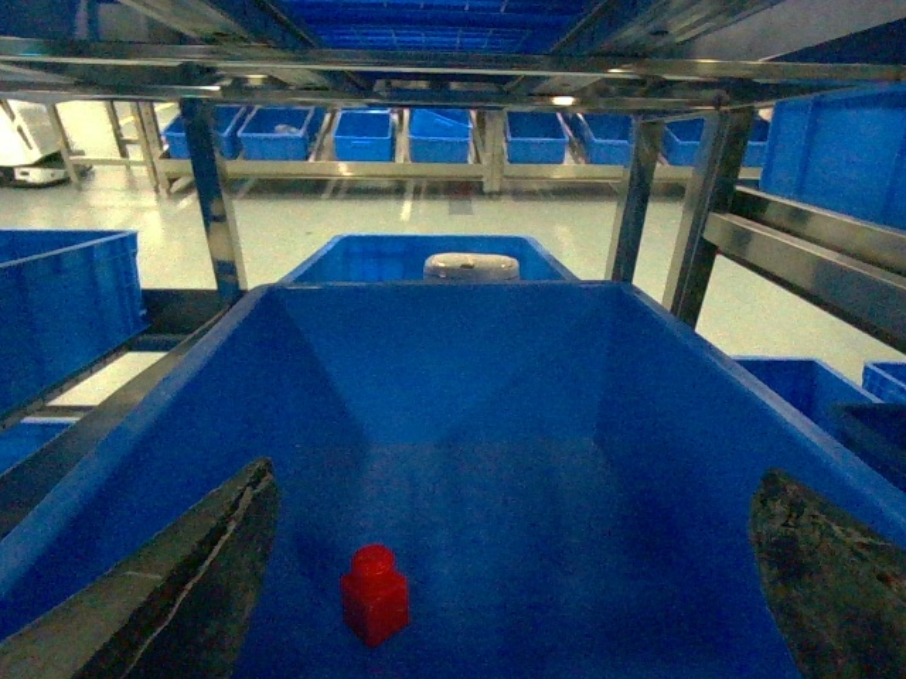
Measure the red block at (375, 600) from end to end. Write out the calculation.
Actual size ~ 6.2 cm
Edges: (369, 545), (380, 642)
Apparent size = sqrt((380 - 369)**2 + (642 - 545)**2) = 98 px
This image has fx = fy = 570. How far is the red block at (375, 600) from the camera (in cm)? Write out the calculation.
Distance from the camera = focal length * actual size / apparent size = 570 * 6.2 / 98 = 36.1 cm
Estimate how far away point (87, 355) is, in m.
0.79
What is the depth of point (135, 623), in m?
0.06
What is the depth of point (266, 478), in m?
0.09
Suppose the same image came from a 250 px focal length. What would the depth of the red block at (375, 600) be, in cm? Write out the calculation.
Distance from the camera = focal length * actual size / apparent size = 250 * 6.2 / 98 = 15.8 cm
